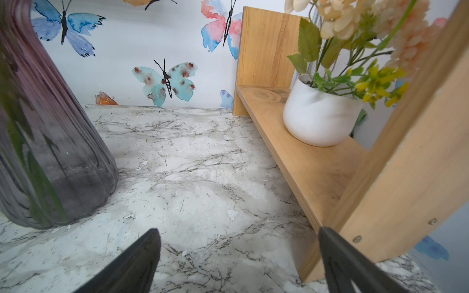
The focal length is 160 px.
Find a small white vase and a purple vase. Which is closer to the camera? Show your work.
Small white vase: at (317, 119), depth ≈ 20.6 cm
Purple vase: at (46, 142), depth ≈ 14.0 cm
Compare the depths: 14.0 < 20.6
Closer to the camera: purple vase
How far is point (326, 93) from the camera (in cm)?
18.9
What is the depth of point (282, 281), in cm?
16.7
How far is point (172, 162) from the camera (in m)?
0.278
